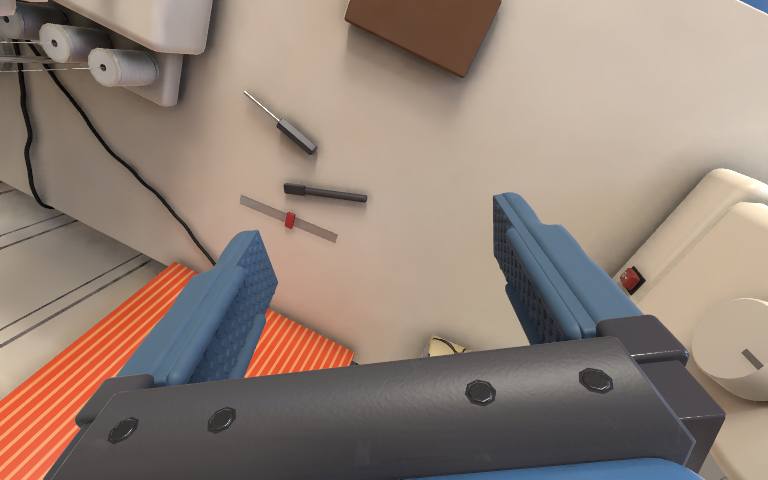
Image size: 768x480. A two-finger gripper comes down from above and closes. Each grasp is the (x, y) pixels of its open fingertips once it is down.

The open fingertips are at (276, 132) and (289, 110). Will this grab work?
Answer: Yes

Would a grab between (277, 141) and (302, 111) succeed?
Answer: Yes

